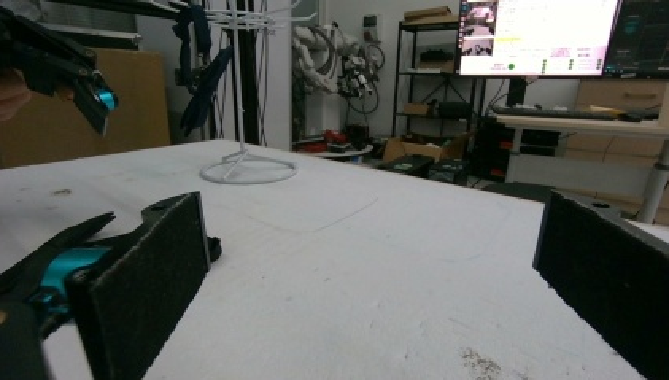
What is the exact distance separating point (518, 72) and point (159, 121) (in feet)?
5.901

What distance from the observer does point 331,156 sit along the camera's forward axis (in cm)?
328.4

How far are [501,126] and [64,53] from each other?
2.815 m

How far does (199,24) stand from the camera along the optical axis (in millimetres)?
383

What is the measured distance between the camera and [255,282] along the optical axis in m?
0.236

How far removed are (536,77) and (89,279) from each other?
6.005ft

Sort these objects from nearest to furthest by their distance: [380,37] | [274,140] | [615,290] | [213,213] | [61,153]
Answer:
[615,290] → [213,213] → [61,153] → [274,140] → [380,37]

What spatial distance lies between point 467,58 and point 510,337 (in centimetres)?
167.1

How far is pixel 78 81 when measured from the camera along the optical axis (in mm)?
268

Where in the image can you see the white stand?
(247, 169)

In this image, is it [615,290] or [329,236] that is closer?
[615,290]

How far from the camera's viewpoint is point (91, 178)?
457 mm

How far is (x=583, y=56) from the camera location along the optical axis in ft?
4.750

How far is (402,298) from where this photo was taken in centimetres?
22.3

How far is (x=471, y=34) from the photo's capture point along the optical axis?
1576mm

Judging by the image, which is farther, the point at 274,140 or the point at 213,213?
the point at 274,140

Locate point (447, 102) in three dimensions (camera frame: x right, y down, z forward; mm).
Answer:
(1007, -781, 3083)

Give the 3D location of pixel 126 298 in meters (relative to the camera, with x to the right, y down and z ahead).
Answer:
(-0.038, 0.020, 0.062)
